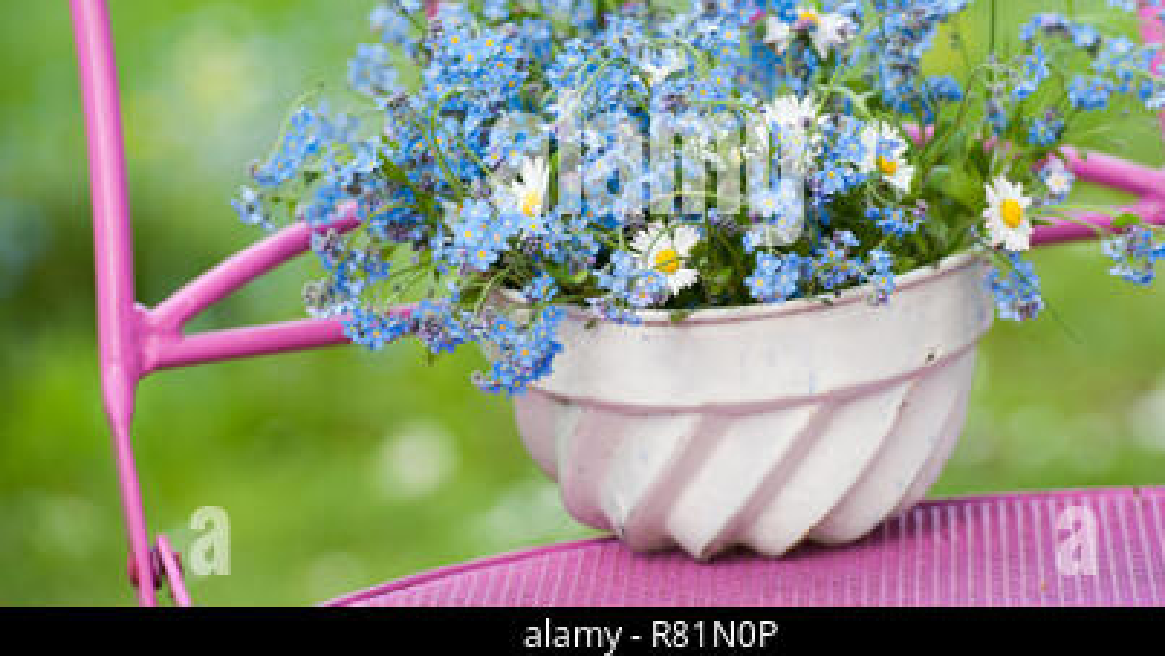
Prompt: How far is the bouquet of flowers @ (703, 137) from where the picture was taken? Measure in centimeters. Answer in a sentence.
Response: From where the picture was taken, the bouquet of flowers @ (703, 137) is about 95.3 centimetres away.

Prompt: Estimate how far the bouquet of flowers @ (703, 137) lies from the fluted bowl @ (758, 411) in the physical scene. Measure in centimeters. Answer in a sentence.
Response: The distance separating the fluted bowl @ (758, 411) and the bouquet of flowers @ (703, 137) is roughly 10.3 centimetres.

